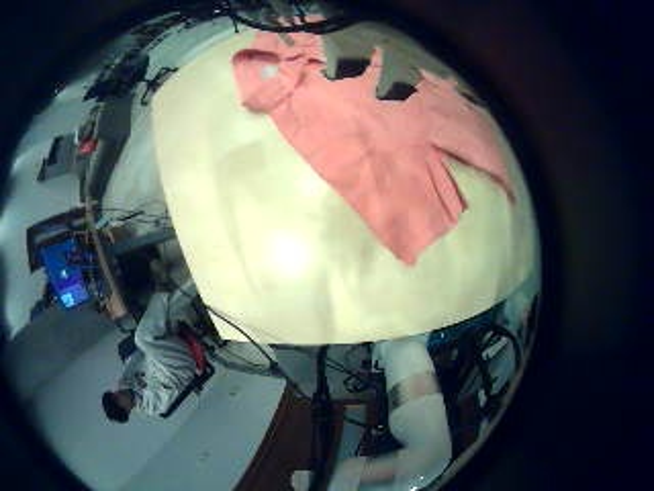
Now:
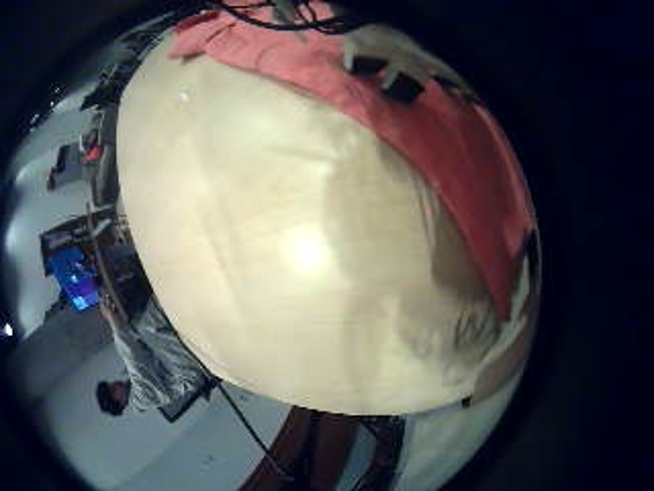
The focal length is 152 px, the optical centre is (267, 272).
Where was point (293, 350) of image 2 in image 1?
[308, 292]
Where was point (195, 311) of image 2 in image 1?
[239, 281]
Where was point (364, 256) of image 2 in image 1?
[339, 242]
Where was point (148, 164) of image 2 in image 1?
[214, 179]
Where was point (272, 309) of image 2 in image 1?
[300, 268]
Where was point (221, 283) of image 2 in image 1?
[270, 257]
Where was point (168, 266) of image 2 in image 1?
[222, 250]
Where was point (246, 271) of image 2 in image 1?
[288, 249]
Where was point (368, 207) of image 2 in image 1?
[341, 225]
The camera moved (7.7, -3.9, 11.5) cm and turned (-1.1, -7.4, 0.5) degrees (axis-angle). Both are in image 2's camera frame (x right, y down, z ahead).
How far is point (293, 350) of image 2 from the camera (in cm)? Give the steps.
Same point in image 1: (308, 292)
Lens distortion: too large to triangulate
Depth by eye ≈ 11.9 cm
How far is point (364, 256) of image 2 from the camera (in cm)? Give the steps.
Same point in image 1: (339, 242)
Lens distortion: too large to triangulate
Depth by eye ≈ 6.8 cm
